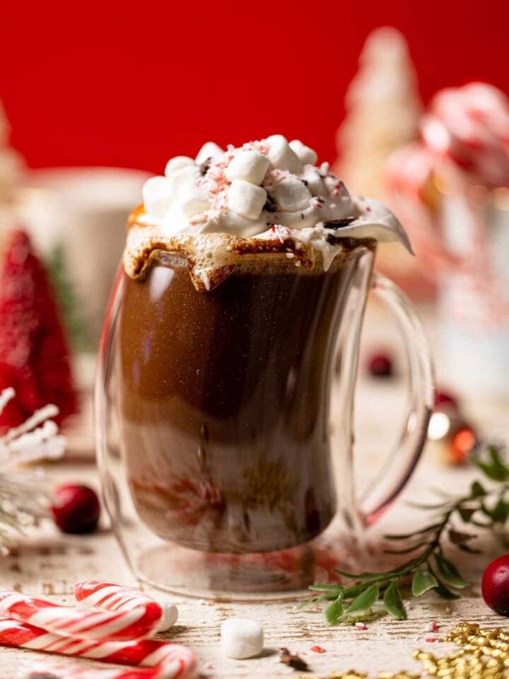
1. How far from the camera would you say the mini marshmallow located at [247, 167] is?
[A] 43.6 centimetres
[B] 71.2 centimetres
[A]
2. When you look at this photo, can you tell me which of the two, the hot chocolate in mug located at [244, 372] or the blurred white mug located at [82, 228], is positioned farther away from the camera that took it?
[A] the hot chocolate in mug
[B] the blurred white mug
[B]
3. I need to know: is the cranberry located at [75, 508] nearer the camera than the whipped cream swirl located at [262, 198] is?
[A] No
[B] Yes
[A]
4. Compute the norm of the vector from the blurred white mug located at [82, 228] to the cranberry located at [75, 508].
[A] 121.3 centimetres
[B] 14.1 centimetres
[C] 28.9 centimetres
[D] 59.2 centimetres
[C]
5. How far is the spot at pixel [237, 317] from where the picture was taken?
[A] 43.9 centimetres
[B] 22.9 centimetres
[A]
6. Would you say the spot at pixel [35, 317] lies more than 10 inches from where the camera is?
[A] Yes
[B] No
[A]
